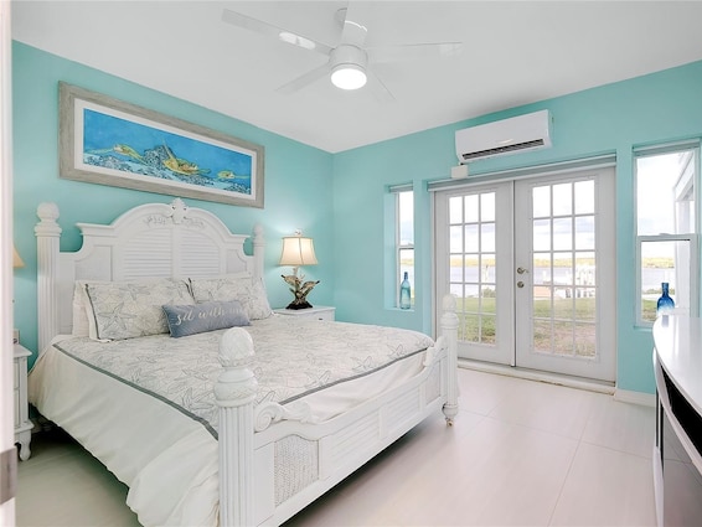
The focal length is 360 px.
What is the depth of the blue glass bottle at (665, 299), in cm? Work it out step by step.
Edges: (666, 282), (664, 310)
Real span ≈ 20.4 cm
Apparent span = √((666 − 664)² + (310 − 282)²) = 28 px
Depth = focal length × real span ÷ apparent span = 360 × 20.4 ÷ 28 = 262.3 cm
